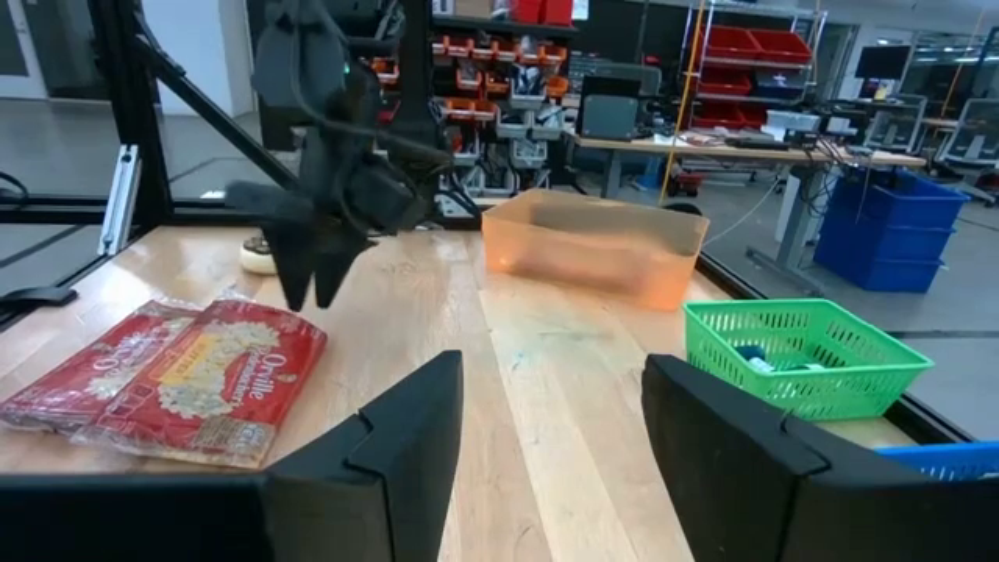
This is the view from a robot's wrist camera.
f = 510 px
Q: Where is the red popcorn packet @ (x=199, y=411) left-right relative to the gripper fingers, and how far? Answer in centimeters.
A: It comes to 21.3 cm to the left.
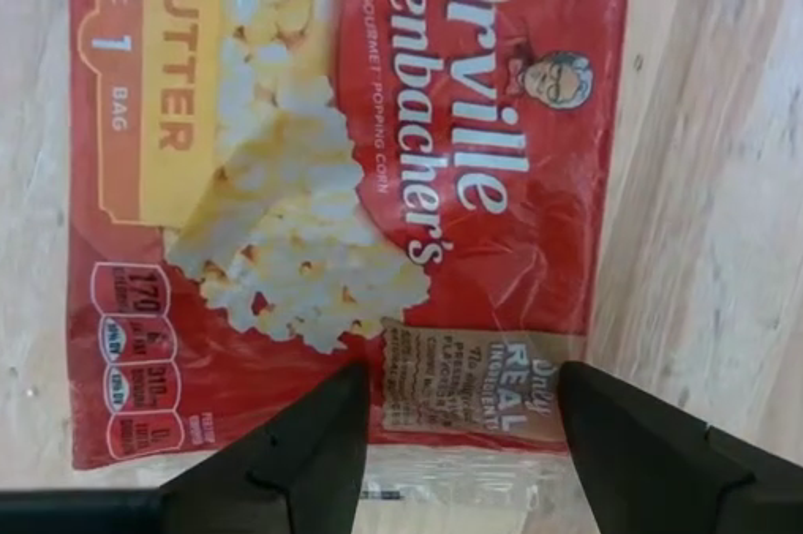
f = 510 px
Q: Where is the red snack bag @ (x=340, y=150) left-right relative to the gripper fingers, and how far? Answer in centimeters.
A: It comes to 2.4 cm to the left.
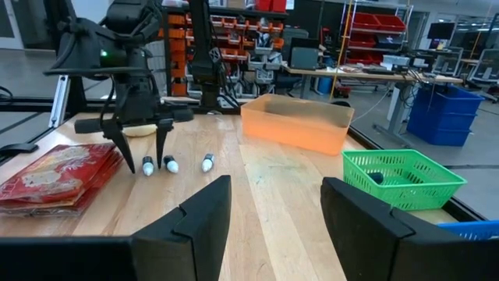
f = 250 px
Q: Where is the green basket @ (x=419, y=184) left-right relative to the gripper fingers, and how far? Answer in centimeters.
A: It comes to 23.0 cm to the right.
